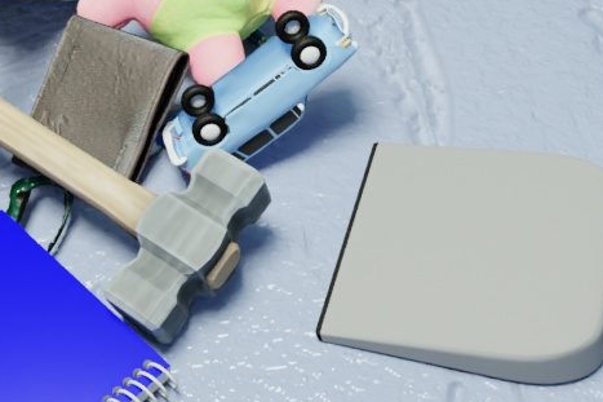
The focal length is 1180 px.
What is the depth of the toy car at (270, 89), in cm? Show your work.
Endpoints: (168, 159), (350, 24)
Actual span ≈ 15.5 cm
Span in the image = √((350 - 168)² + (159 - 24)²) = 227 px
Depth = focal length × actual span / span in the image = 1180 × 15.5 / 227 = 80.6 cm
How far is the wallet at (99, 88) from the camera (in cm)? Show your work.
Endpoints: (150, 38), (98, 159)
Actual span ≈ 9.4 cm
Span in the image = √((150 - 98)² + (159 - 38)²) = 132 px
Depth = focal length × actual span / span in the image = 1180 × 9.4 / 132 = 84.0 cm
